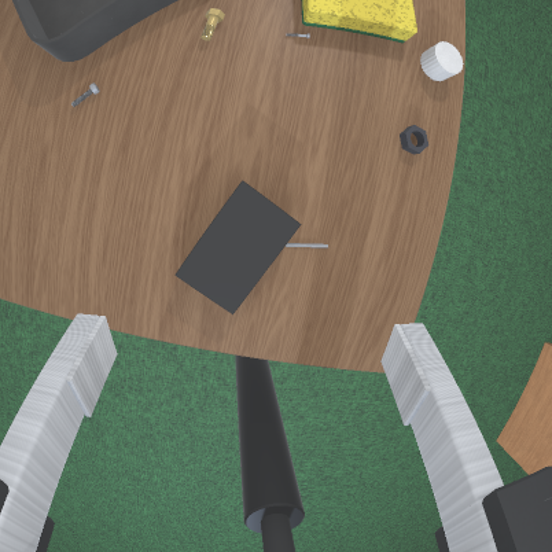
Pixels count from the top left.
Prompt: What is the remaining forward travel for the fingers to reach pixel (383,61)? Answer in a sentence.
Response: In the pointing direction, the distance still to close between the jaws and pixel (383,61) is 26.4 cm.

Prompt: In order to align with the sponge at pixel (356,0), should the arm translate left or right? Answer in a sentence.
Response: The sponge at pixel (356,0) lies to the gripper's right.

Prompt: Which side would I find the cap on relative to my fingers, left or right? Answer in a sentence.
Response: To grasp the cap, the jaws have to slide right.

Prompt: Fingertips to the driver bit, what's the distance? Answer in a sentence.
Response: The driver bit is located 21.1 cm from the end effector's fingertips.

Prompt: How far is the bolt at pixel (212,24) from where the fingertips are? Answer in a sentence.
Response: The bolt at pixel (212,24) is located 28.8 cm from the end effector's fingertips.

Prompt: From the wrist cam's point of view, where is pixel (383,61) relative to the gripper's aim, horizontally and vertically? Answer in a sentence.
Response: The sideways and vertical offset from the gripper's axis to pixel (383,61) is 13.3 cm right and 12.1 cm up.

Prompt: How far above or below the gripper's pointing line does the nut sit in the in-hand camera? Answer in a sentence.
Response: In the gripper frame, the vertical correction needed to align with the nut is 4.4 cm up.

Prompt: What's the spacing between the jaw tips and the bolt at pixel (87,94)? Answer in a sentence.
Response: Right now, the bolt at pixel (87,94) is 28.7 cm from the gripper tips.

